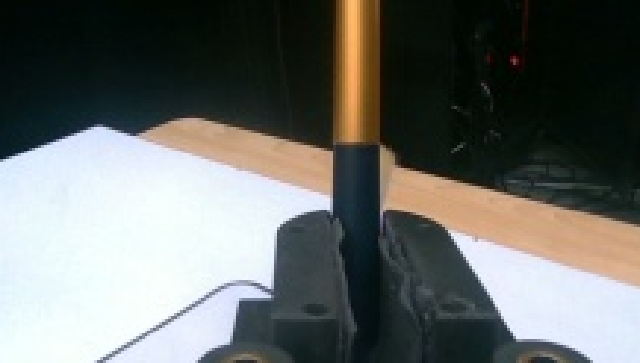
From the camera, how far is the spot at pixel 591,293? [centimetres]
~32 cm

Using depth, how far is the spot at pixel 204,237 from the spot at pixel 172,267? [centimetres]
~4 cm

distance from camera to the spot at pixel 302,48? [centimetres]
~153 cm

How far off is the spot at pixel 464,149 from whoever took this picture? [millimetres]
~1742 mm

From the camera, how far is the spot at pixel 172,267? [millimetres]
~372 mm

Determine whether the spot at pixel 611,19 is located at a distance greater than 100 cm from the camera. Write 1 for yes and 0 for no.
1

